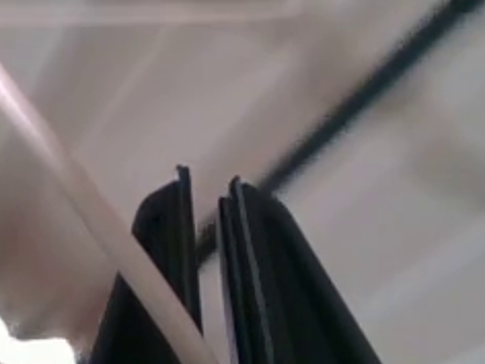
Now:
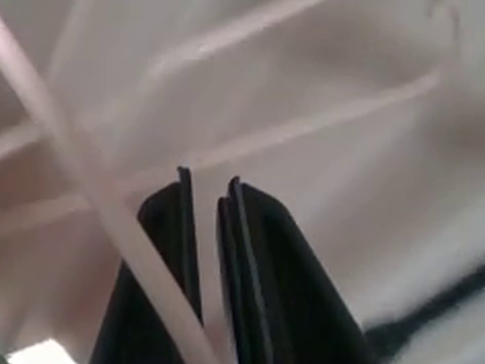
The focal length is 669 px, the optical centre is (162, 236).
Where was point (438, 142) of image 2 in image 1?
[326, 89]
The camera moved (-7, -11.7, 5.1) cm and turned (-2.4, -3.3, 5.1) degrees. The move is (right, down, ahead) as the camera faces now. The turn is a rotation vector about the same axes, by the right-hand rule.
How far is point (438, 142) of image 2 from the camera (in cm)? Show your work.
Match in image 1: (326, 89)
Lens distortion: small
Corrected for the turn = (326, 89) rotated by (2.4, 3.3, -5.1) degrees = (354, 41)
Parallax in y = 41 - 142 = -101 px
Pixels from centre = 41 - 236 = -195 px
Depth = (focal length * move down - pixels from centre * move ahead) / parallax = (669 * (-11.7) - (-195) * 5.1) / (-101) = (-7827.3 - (-994.5)) / (-101) = -6832.8 / (-101) = 67.7 cm
